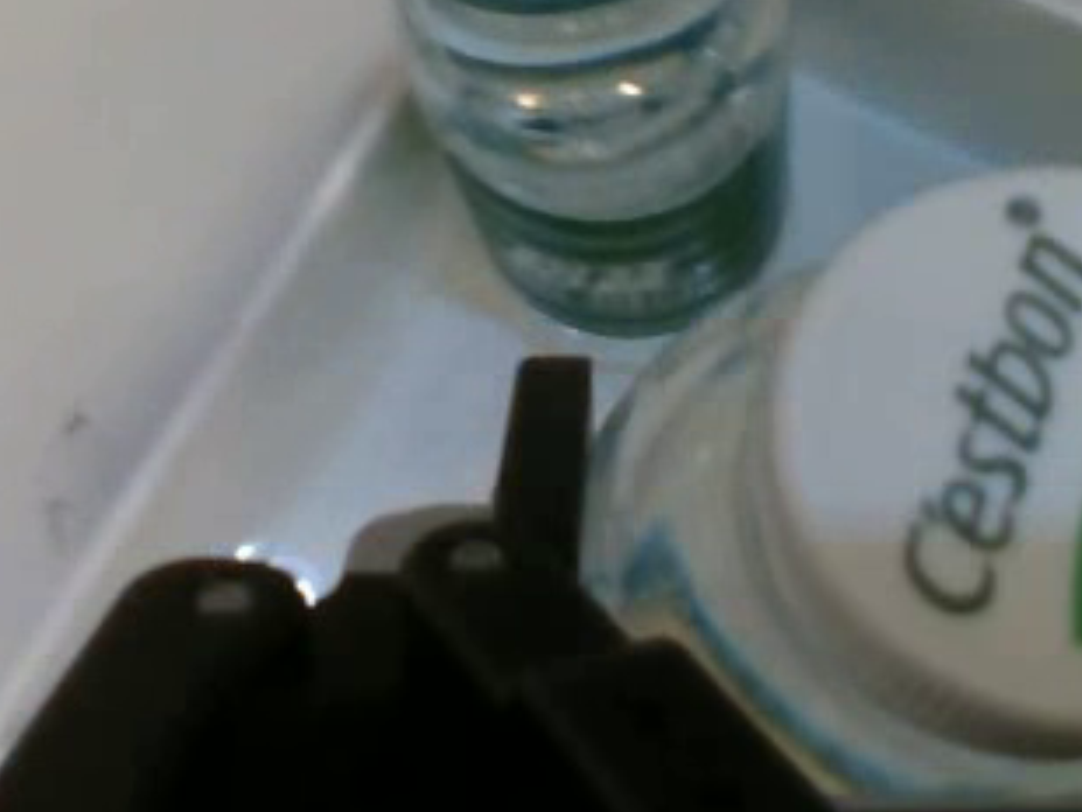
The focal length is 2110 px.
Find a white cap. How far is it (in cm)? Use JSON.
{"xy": [1059, 442], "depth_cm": 13.6}
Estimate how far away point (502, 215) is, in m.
0.35
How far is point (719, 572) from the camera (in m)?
0.14
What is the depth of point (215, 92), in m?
0.46
